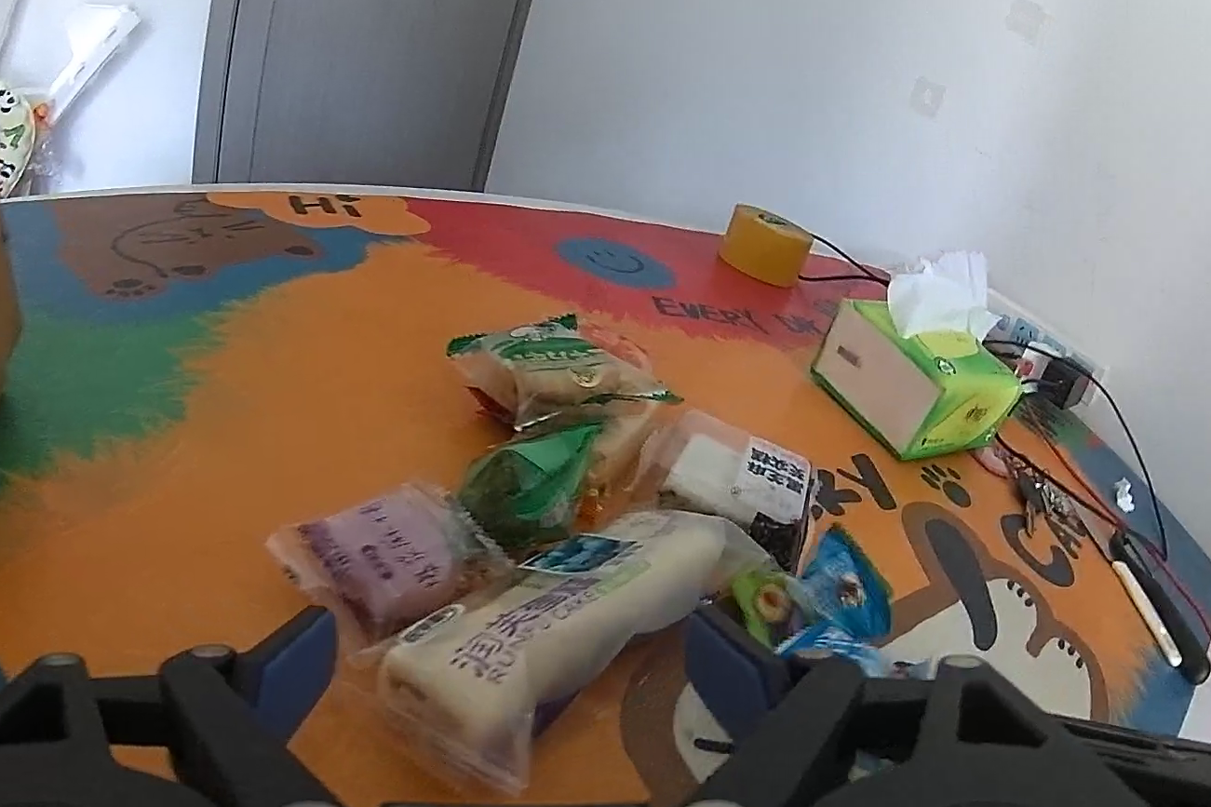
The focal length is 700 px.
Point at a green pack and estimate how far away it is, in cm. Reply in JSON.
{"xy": [530, 472], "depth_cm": 21.1}
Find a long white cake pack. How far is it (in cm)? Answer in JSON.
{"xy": [548, 622], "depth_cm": 16.9}
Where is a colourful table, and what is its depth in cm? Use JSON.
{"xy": [166, 482], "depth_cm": 22.2}
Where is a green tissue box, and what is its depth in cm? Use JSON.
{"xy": [921, 379], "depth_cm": 34.6}
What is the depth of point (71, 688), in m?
0.079
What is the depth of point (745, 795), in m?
0.064
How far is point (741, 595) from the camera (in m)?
0.213
